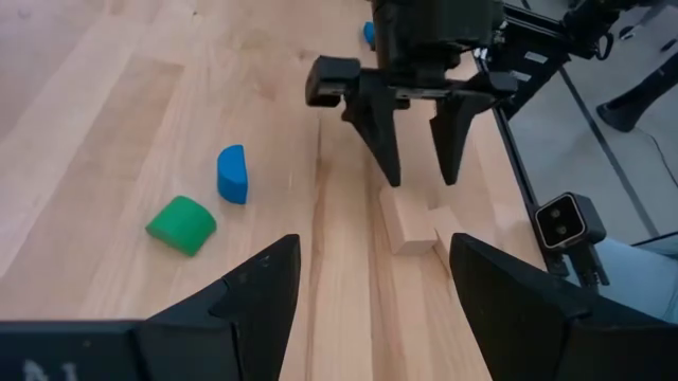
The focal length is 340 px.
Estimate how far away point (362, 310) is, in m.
0.253
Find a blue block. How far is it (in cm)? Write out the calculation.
Location: (231, 169)
Endpoints: (232, 146), (232, 202)
Span in the image = 202 - 146 = 56 px
Physical span ≈ 4.3 cm
Depth = focal length · physical span / span in the image = 340 · 4.3 / 56 = 26.1 cm
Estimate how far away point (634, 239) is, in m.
1.650
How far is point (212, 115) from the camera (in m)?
0.314
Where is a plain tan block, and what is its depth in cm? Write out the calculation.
Location: (413, 238)
Endpoints: (386, 224), (427, 214)
Span in the image = √((427 - 386)² + (224 - 214)²) = 42 px
Physical span ≈ 3.5 cm
Depth = focal length · physical span / span in the image = 340 · 3.5 / 42 = 28.3 cm
